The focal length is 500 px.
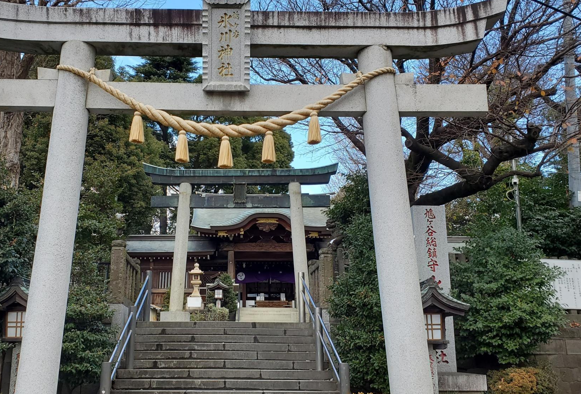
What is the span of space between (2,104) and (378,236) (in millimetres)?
4580

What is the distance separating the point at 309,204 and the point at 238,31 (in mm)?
8619

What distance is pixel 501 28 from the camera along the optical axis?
8969 mm

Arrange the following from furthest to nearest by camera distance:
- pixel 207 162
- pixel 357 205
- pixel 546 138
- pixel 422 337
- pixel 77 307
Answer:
1. pixel 207 162
2. pixel 357 205
3. pixel 546 138
4. pixel 77 307
5. pixel 422 337

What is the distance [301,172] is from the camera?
1342 cm

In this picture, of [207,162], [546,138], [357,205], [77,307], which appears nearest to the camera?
[77,307]

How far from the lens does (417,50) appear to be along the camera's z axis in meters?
6.31

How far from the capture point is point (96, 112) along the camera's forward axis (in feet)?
20.2

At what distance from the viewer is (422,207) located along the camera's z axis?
9641mm

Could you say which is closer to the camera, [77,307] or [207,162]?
[77,307]

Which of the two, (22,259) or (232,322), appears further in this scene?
(232,322)

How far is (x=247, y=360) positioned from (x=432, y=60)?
21.1ft

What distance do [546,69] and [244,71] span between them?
541cm

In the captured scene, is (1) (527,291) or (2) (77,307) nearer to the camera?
(2) (77,307)

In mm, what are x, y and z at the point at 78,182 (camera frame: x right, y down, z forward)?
(-2432, -171, 5645)

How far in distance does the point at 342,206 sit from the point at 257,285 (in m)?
8.49

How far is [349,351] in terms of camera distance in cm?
765

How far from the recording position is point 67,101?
5710 millimetres

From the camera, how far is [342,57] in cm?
643

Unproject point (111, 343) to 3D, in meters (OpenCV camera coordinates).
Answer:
(-2.79, 2.28, 7.70)

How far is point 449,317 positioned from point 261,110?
5663mm

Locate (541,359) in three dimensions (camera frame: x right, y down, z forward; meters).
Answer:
(4.64, 3.00, 9.52)

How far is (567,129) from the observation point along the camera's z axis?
1038 cm
